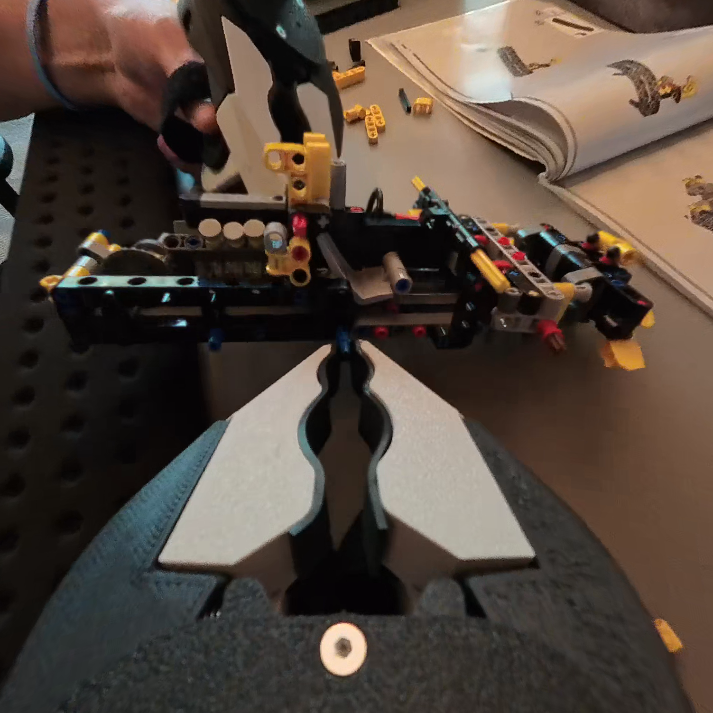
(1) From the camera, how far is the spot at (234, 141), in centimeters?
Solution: 18.4 centimeters or so.
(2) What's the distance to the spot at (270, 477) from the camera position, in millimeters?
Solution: It's about 77 millimeters away.
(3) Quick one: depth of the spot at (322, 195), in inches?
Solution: That's 5.5 inches.
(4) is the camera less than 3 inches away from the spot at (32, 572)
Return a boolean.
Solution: False
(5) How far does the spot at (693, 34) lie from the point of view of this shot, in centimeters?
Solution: Its depth is about 30.8 centimeters.
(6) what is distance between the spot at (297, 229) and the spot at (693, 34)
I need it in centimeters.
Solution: About 37.4 centimeters apart.
